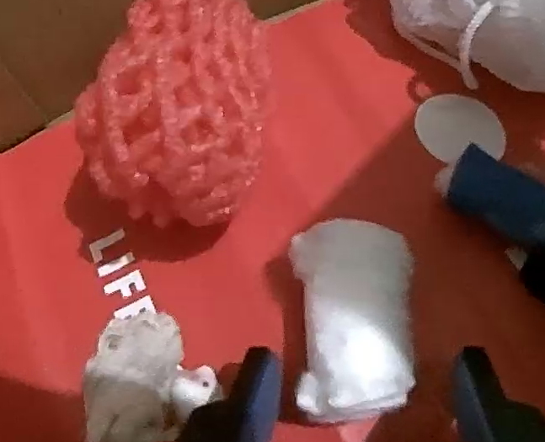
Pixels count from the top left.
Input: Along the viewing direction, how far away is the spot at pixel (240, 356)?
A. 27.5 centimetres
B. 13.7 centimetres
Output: B
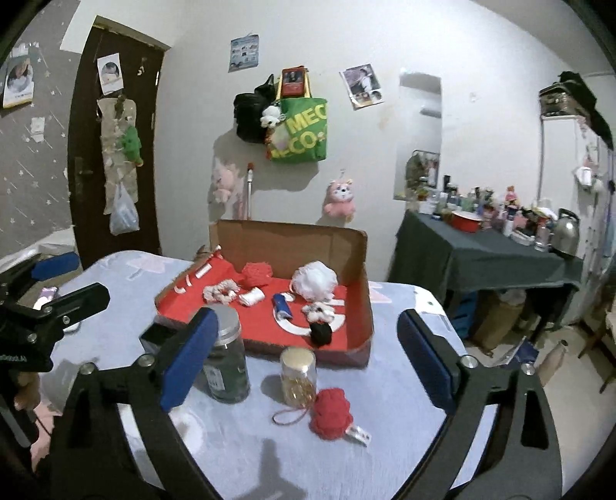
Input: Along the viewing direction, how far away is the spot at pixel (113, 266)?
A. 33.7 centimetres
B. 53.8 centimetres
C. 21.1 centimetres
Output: B
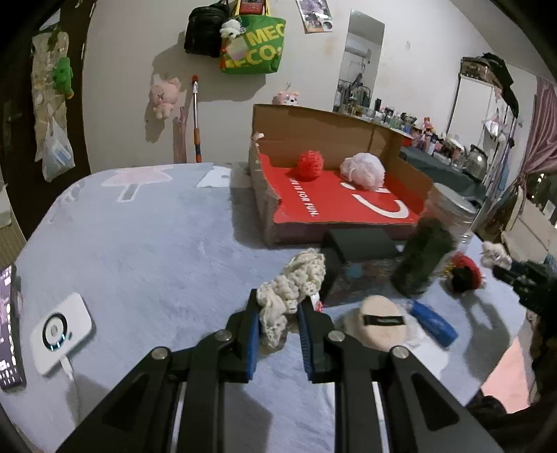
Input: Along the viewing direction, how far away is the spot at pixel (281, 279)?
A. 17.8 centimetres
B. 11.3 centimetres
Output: B
